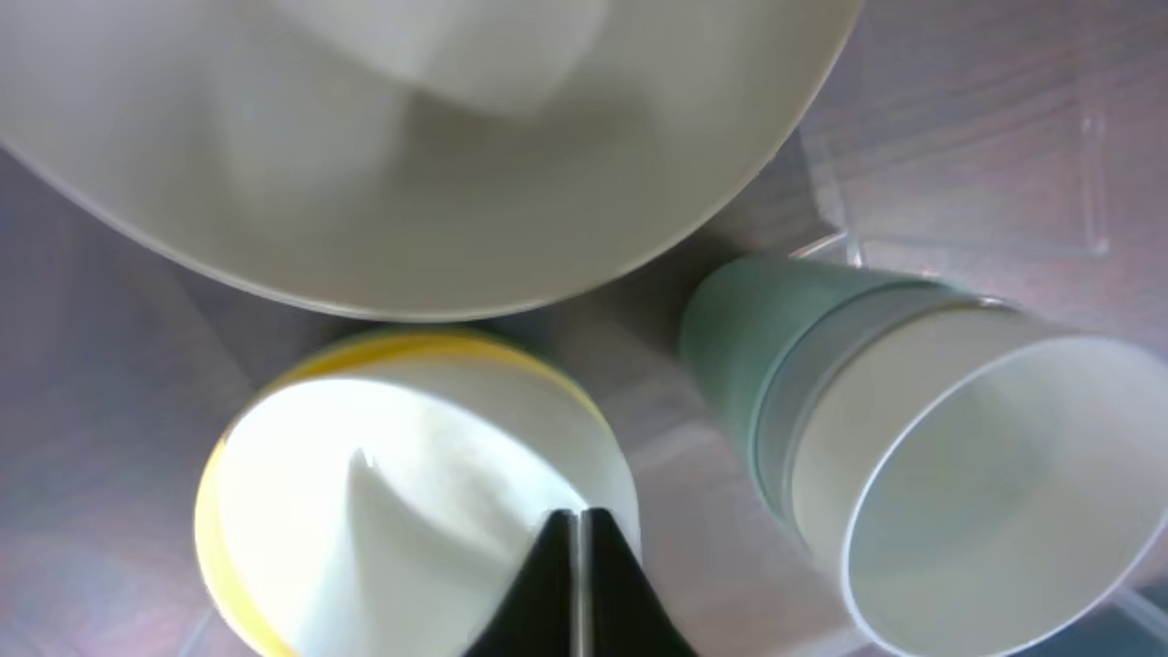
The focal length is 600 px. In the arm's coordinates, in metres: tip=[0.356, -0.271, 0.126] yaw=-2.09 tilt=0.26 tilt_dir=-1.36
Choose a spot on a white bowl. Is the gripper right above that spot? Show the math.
White bowl: at (420, 179)
Where the gripper would land: (515, 320)
Offset right in the image: about -0.028 m
Offset up in the image: about 0.052 m
Image right, in the arm's axes = (cos(yaw), sin(yaw)) = (cos(-2.09), sin(-2.09)) = (-0.496, -0.868)
Image up, in the arm's axes = (-sin(yaw), cos(yaw)) = (0.868, -0.496)
Move = offset right * image right + offset up * image up = -0.028 * (-0.496, -0.868) + 0.052 * (0.868, -0.496) = (0.059, -0.001) m
New position = tip + move = (0.356, -0.271) + (0.059, -0.001) = (0.415, -0.272) m
Distance to move = sqrt(0.059^2 + (-0.001)^2) = 0.059 m
Lined up (within 0.02 m)? 0.059 >= 0.02, so no
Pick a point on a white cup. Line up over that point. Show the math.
White cup: at (979, 480)
Where the gripper would land: (515, 320)
Offset right in the image: about 0.112 m
Offset up in the image: about -0.021 m
Image right, in the arm's axes = (cos(yaw), sin(yaw)) = (cos(-2.09), sin(-2.09)) = (-0.496, -0.868)
Image up, in the arm's axes = (-sin(yaw), cos(yaw)) = (0.868, -0.496)
Move = offset right * image right + offset up * image up = 0.112 * (-0.496, -0.868) + (-0.021) * (0.868, -0.496) = (-0.074, -0.087) m
New position = tip + move = (0.356, -0.271) + (-0.074, -0.087) = (0.282, -0.358) m
Distance to move = sqrt((-0.074)^2 + (-0.087)^2) = 0.114 m
Lined up before the move (within 0.02 m)? 0.114 >= 0.02, so no
